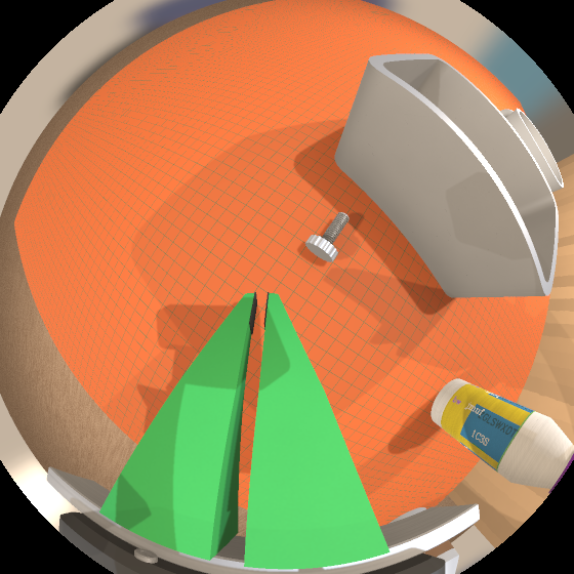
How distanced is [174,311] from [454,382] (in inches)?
8.74

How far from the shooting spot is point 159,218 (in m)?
0.13

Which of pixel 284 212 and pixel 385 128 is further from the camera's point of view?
pixel 284 212

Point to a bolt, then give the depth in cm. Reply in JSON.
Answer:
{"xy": [329, 236], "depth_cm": 11.5}

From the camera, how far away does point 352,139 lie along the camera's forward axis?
0.10 m

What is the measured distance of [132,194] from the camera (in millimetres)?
128

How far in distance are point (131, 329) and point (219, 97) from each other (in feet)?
0.72

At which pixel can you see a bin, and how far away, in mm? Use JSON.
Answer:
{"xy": [451, 177], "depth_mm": 65}

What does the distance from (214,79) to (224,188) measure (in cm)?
16.2

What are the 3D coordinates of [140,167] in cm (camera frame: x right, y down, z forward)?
(-12.8, -10.4, 13.0)

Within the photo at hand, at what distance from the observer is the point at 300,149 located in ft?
0.43

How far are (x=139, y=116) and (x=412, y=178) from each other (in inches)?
10.58

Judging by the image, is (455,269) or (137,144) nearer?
(455,269)

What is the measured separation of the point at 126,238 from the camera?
0.13m

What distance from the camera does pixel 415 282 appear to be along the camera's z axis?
0.13 meters

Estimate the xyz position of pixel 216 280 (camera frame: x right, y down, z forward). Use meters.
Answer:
(-0.044, -0.004, 0.126)

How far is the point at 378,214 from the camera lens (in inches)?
5.10

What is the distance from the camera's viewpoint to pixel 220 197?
12.9cm
